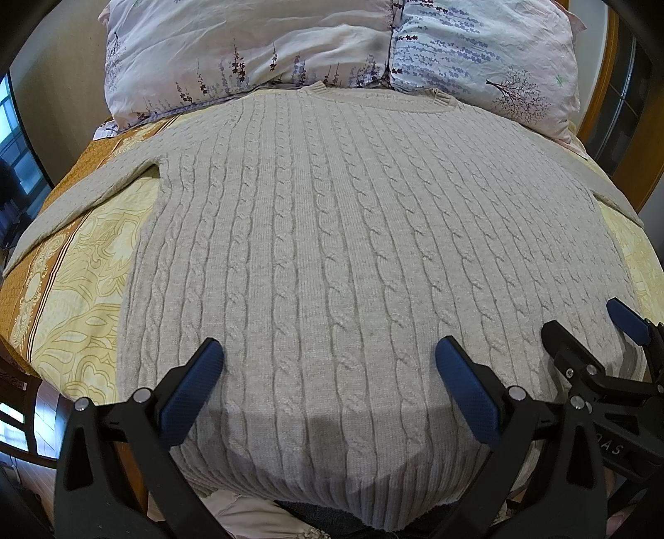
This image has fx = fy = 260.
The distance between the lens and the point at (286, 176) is 174 mm.
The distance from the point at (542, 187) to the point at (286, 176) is 253 mm.
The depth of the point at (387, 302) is 118 mm.
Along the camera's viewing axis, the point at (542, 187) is 187 mm out.
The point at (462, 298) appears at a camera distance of 118 mm.
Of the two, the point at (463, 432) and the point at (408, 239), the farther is the point at (408, 239).
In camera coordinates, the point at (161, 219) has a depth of 149 mm.
